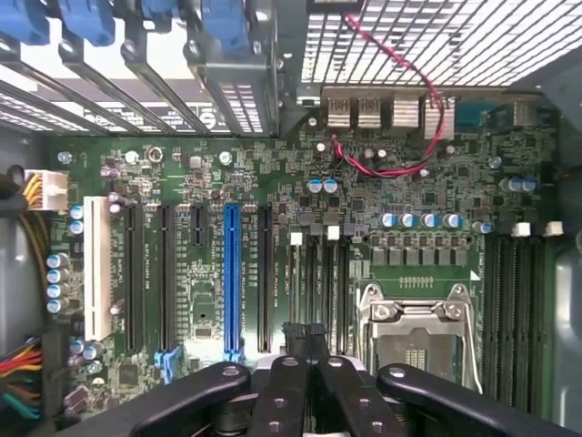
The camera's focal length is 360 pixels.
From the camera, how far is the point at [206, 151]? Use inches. 8.9 in.
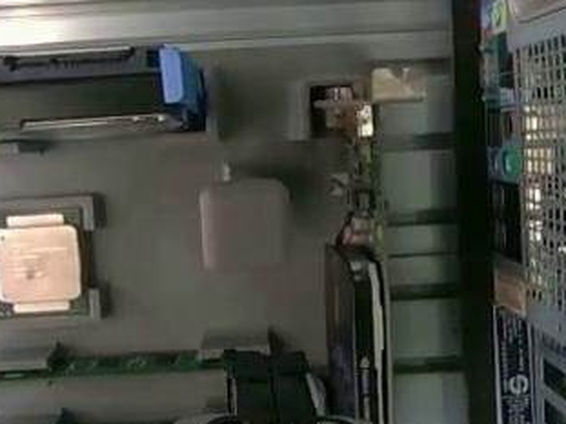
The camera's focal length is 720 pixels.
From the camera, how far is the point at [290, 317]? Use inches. 15.0 in.
